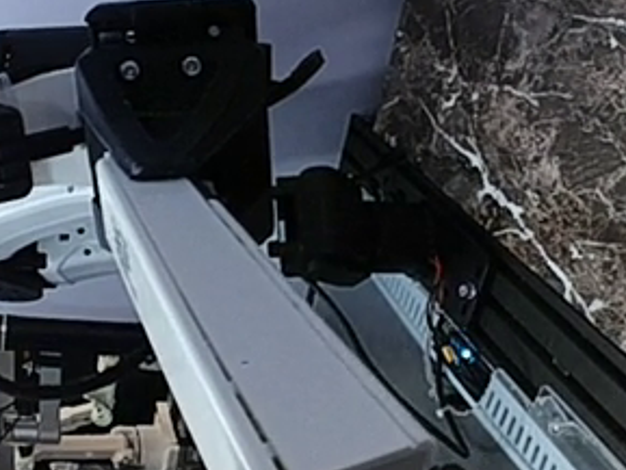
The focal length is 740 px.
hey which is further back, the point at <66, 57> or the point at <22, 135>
the point at <66, 57>
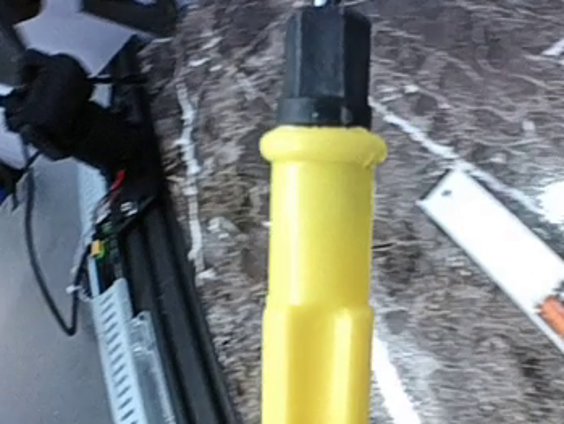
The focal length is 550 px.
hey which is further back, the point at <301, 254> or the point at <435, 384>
the point at <435, 384>
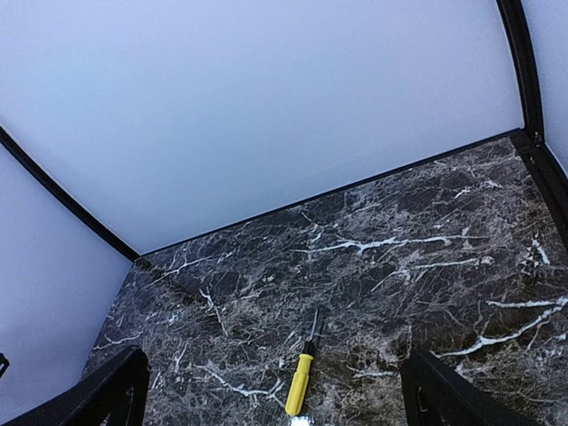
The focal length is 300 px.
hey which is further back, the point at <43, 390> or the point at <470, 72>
the point at <43, 390>
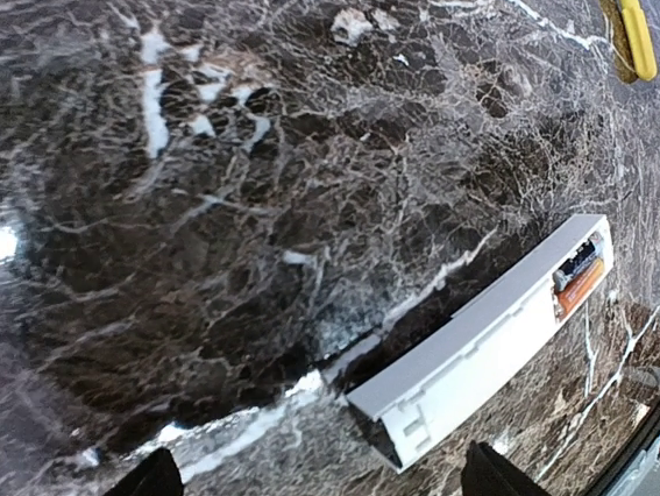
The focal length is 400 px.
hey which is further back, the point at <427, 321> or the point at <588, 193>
the point at <588, 193>
